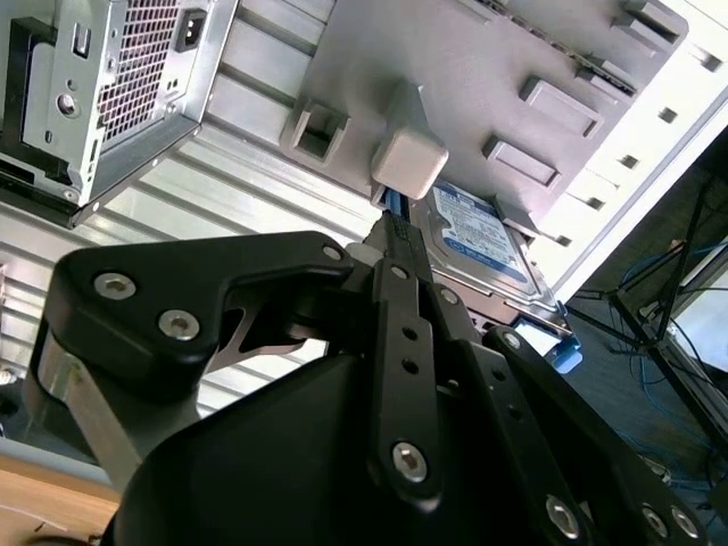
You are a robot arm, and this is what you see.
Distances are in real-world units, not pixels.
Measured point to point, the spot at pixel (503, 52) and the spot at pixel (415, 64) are 6.0 cm apart.
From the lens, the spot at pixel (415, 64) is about 31.4 cm away.
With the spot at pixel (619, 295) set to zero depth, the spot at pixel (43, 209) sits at -102.8 cm.
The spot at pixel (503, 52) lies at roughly 30.6 cm from the camera.
